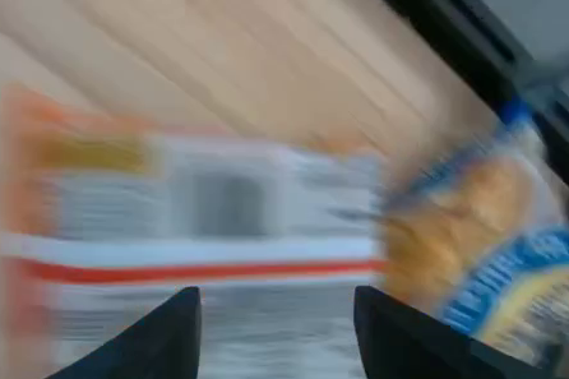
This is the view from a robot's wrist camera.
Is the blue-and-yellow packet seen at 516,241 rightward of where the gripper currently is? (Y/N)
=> Y.
